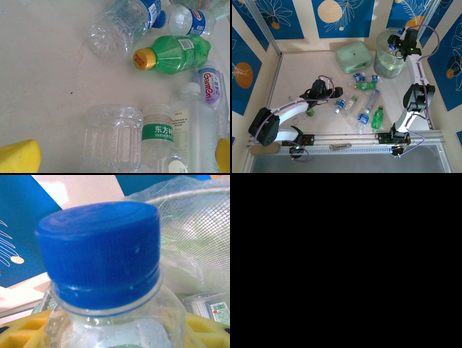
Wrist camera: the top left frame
From the viewpoint of this photo, the green yellow-capped bottle at [173, 55] is 246 mm away.
Between the point at [125, 59] and the point at [41, 45], the object deeper in the scene is the point at [125, 59].
Comparing the point at [127, 12] with the point at [184, 26], the object at greater depth is the point at [184, 26].
The blue-labelled bottle at [124, 18] lies at roughly 205 mm from the camera.
Measured from the camera, the point at [58, 39] sits behind the point at [17, 101] by 42 mm.
